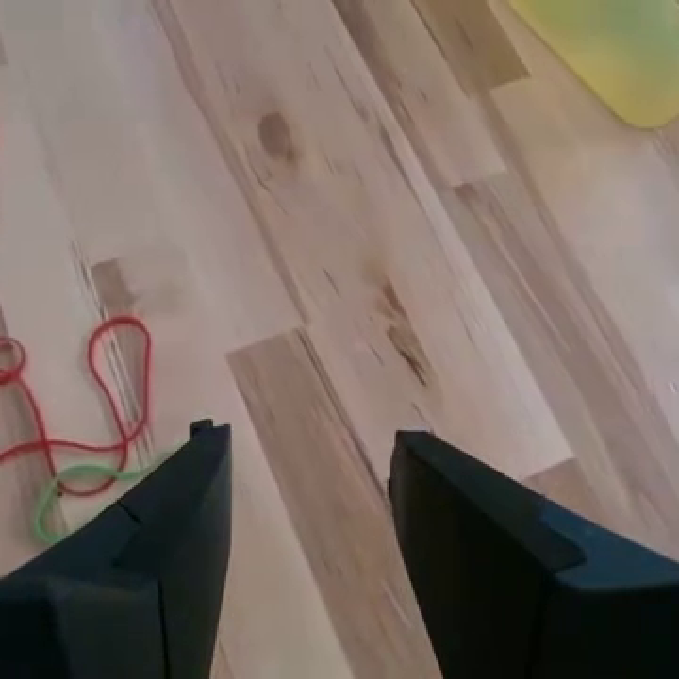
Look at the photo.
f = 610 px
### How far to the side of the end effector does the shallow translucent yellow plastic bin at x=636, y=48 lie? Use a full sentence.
The left/right displacement of the shallow translucent yellow plastic bin relative to the tool tip is 17.5 cm to the right.

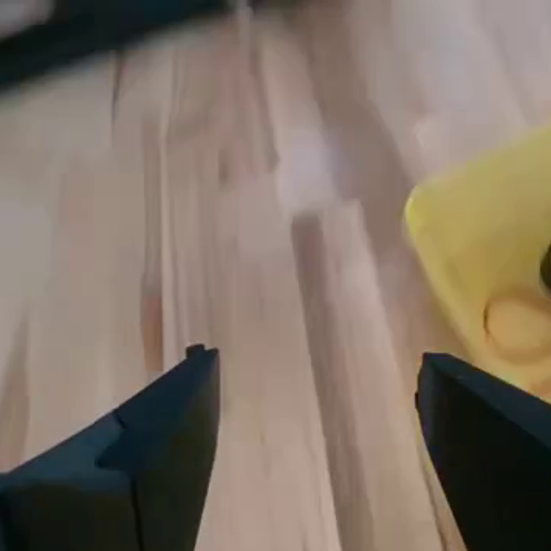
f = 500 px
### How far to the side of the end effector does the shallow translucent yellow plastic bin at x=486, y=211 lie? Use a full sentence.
The left/right displacement of the shallow translucent yellow plastic bin relative to the tool tip is 8.9 cm to the right.

